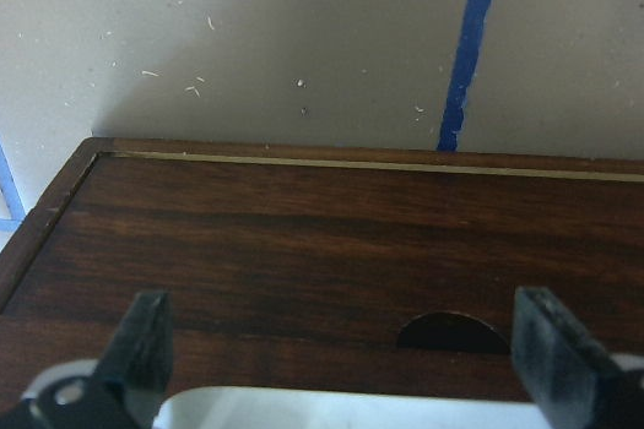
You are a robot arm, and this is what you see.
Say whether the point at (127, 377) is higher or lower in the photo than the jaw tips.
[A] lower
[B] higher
A
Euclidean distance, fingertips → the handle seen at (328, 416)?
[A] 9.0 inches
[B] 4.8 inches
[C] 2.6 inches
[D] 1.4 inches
C
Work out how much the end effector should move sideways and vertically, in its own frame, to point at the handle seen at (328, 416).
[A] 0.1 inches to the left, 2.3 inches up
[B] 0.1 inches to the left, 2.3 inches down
B
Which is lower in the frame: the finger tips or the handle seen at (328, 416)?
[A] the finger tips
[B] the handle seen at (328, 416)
B
